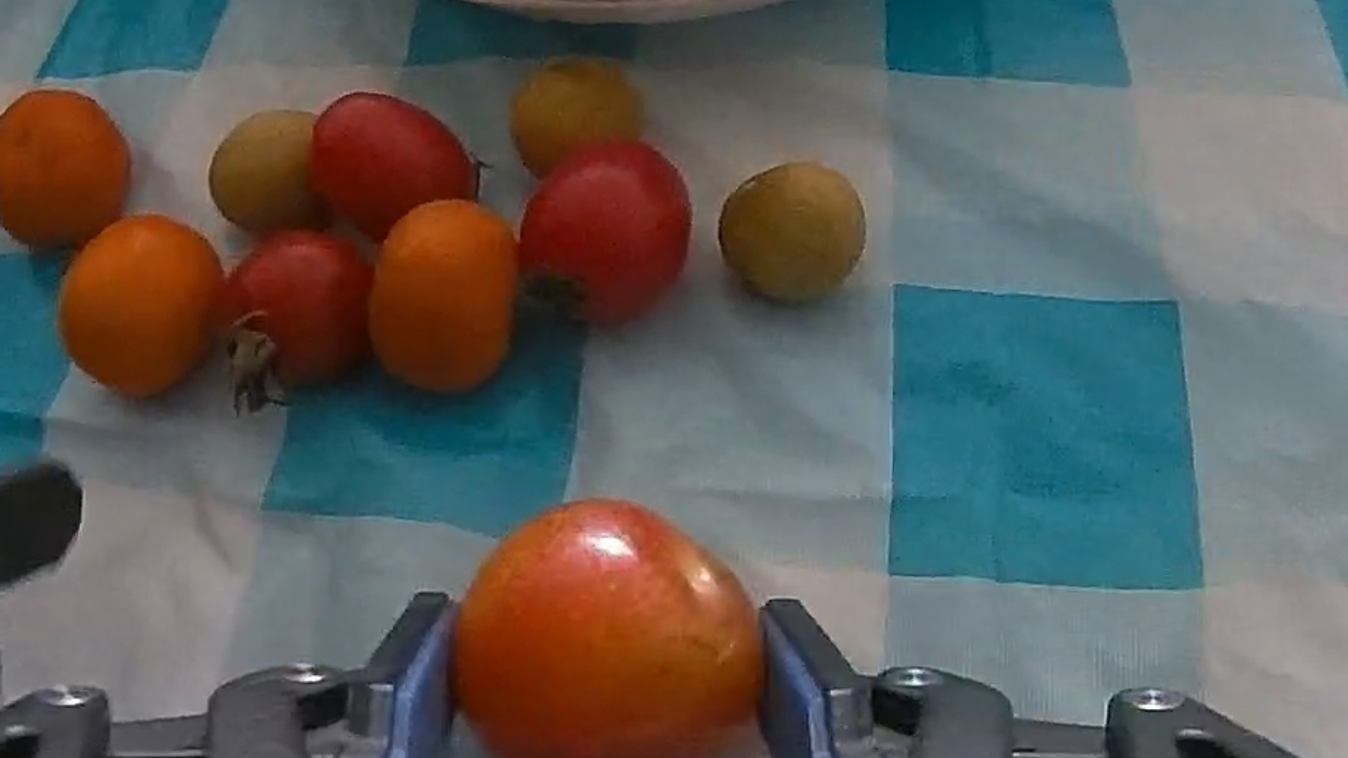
### I'm curious how wide the tomato at column 606, row 225 is.
2.9 cm.

### In this picture, how far from the camera is the blue-and-white checked cloth?
17.8 cm.

### Taking depth into account, what's the distance between the blue-and-white checked cloth at column 1279, row 350 and the tomato at column 606, row 225?
12.8 cm.

